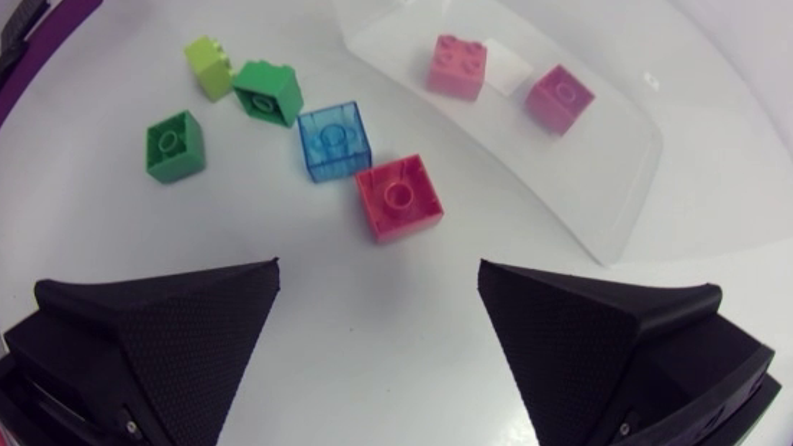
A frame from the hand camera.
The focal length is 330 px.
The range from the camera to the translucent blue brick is sixteen centimetres.
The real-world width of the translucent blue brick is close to three centimetres.
